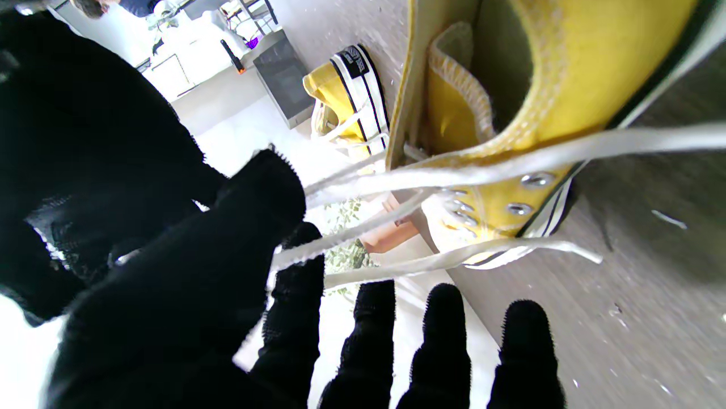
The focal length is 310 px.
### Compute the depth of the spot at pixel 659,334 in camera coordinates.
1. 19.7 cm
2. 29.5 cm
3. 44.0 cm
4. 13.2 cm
4

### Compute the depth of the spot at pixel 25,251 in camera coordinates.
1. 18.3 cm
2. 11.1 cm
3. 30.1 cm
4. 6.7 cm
2

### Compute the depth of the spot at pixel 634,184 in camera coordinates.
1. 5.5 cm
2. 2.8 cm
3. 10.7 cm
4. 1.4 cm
3

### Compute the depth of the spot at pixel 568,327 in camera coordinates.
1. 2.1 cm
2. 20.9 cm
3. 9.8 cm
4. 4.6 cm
2

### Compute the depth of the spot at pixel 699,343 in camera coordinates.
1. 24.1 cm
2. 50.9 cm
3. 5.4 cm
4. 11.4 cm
4

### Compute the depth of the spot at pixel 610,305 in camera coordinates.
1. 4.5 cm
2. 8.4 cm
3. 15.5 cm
3

